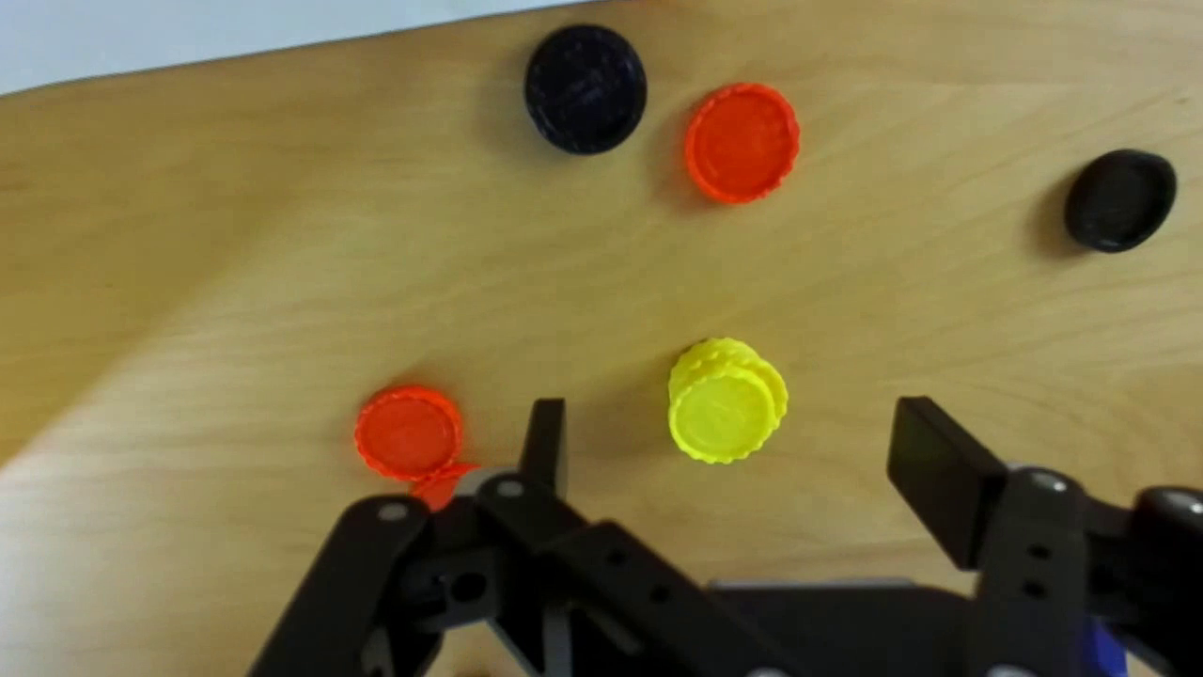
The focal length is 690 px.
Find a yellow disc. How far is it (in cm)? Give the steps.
Pixel: (720, 407)
Edges: (680, 446), (765, 385)
Span in the image = √((765 − 680)² + (446 − 385)²) = 105 px
Physical span ≈ 3.2 cm
Depth = focal length × physical span ÷ span in the image = 690 × 3.2 ÷ 105 = 21.0 cm
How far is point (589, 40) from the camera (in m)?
0.171
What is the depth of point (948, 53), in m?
0.190
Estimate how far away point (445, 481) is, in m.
0.221
